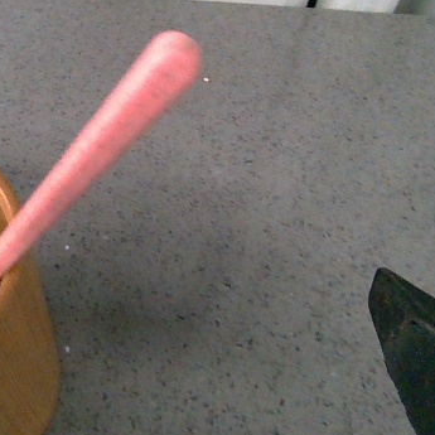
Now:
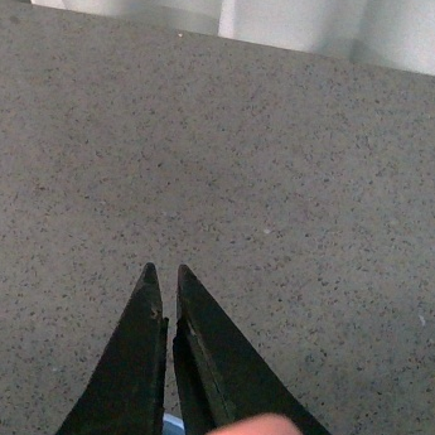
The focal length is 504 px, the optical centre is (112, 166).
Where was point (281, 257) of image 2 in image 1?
out of view
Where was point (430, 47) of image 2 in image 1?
out of view
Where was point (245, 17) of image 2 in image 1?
out of view
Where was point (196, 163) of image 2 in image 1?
out of view
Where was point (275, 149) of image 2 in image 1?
out of view
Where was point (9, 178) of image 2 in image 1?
out of view
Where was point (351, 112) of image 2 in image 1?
out of view
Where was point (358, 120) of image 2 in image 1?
out of view
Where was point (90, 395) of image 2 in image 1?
on the gripper
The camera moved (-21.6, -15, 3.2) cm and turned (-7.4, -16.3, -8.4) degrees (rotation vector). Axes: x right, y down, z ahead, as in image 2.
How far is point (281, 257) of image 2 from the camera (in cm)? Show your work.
Match in image 1: out of view, so can't triangulate
Depth by eye ≈ 34.4 cm
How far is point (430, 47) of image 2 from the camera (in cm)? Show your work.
Match in image 1: out of view, so can't triangulate
Depth by eye ≈ 39.2 cm
